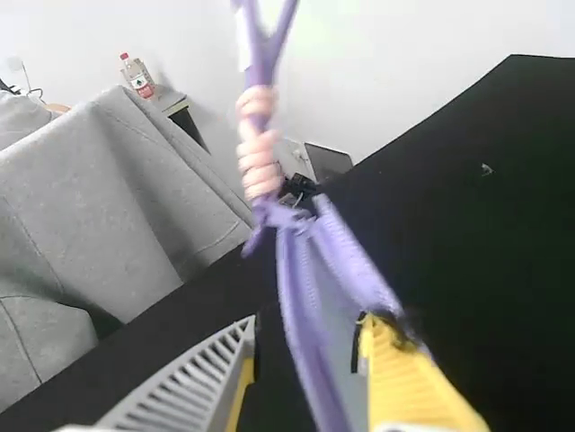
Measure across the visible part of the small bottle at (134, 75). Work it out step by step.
Real size ≈ 10.1 cm
Edges: (126, 80), (146, 69)
Size in the image = √((146 − 126)² + (80 − 69)²) = 23 px
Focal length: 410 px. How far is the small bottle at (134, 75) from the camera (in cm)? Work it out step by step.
Depth = focal length × real size ÷ size in the image = 410 × 10.1 ÷ 23 = 180.0 cm
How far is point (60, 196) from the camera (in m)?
0.592
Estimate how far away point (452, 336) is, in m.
0.330
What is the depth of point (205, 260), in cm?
74.8
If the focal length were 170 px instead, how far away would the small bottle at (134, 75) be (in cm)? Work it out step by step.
Depth = focal length × real size ÷ size in the image = 170 × 10.1 ÷ 23 = 74.7 cm
